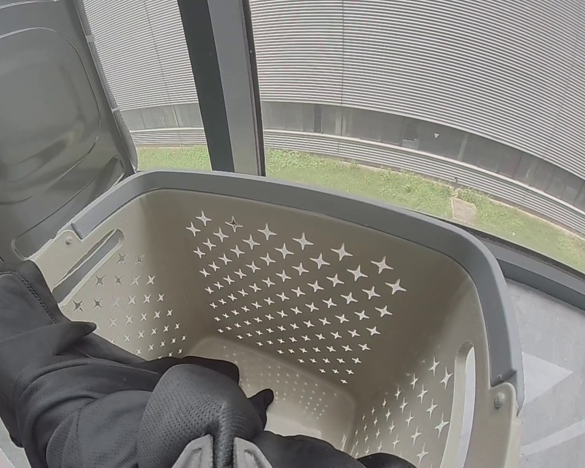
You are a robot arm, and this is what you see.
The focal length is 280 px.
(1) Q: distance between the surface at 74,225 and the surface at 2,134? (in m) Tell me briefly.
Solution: Around 0.259 metres.
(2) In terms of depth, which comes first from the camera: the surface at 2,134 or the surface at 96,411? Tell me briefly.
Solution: The surface at 96,411 is the nearer one.
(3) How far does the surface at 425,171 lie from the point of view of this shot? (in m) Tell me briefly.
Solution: Approximately 0.680 metres.
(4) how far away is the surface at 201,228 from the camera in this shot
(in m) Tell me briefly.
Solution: I'd say 0.328 metres.
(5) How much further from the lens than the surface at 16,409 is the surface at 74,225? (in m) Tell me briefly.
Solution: By about 0.133 metres.
